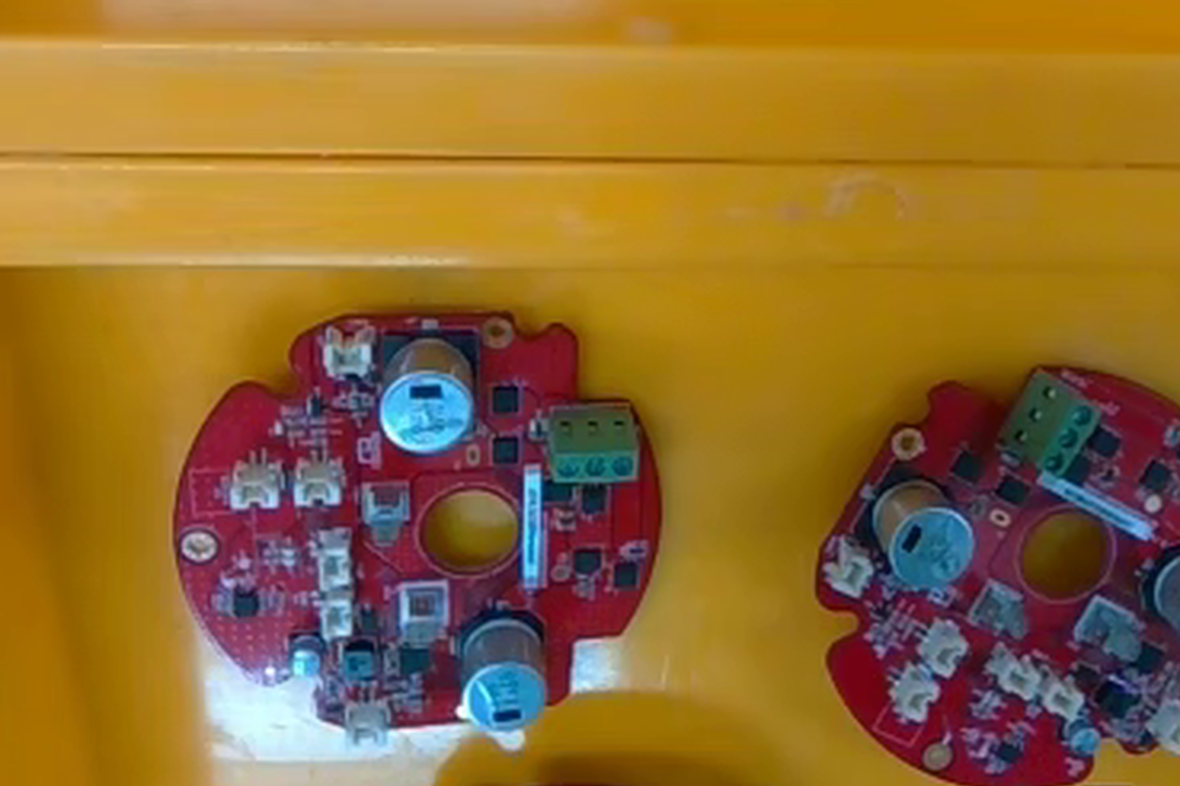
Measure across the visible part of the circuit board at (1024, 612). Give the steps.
True size: about 9.1 cm
Edges: (927, 771), (1157, 398)
Size in the image = sqrt((1157 - 927)^2 + (771 - 398)^2) = 438 px
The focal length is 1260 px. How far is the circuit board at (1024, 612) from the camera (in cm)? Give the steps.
Depth = focal length * true size / size in the image = 1260 * 9.1 / 438 = 26.2 cm
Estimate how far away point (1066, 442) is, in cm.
24.5
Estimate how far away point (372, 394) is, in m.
0.228
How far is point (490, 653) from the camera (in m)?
0.243
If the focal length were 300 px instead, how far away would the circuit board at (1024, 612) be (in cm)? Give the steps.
Depth = focal length * true size / size in the image = 300 * 9.1 / 438 = 6.2 cm
